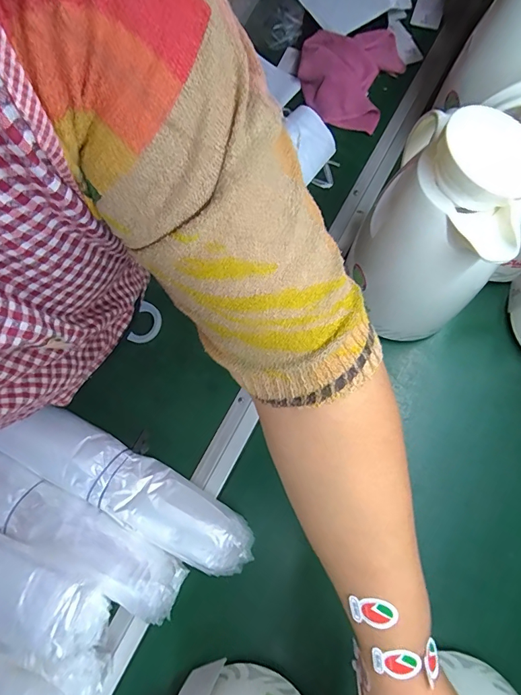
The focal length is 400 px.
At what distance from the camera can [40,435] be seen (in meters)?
0.48

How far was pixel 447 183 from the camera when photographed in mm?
330

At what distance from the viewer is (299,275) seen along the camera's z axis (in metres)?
0.21

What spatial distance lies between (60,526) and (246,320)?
37.2 cm

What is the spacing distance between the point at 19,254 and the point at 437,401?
1.627 ft

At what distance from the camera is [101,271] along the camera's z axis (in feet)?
0.96

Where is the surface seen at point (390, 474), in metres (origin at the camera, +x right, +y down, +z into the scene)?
(0.081, 0.079, 0.247)

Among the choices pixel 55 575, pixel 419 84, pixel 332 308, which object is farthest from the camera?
pixel 419 84

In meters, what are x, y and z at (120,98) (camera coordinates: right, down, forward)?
(-0.053, -0.095, 0.151)

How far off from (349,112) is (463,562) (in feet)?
2.17

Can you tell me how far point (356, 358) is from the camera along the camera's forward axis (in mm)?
232

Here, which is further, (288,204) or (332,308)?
(332,308)

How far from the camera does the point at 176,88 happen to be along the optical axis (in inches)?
6.13

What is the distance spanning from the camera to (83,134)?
16.5 cm

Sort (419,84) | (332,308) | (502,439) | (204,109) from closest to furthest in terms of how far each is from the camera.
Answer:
1. (204,109)
2. (332,308)
3. (502,439)
4. (419,84)

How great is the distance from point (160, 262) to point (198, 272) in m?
0.02

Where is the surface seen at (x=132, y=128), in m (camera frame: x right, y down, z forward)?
(-0.051, -0.087, 0.159)

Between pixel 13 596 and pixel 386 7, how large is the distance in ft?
3.26

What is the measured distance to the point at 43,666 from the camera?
0.38 m

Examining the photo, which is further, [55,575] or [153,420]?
[153,420]

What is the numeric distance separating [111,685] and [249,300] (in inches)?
18.69

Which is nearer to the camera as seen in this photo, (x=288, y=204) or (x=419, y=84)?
(x=288, y=204)

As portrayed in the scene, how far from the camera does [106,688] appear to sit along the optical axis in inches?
16.74
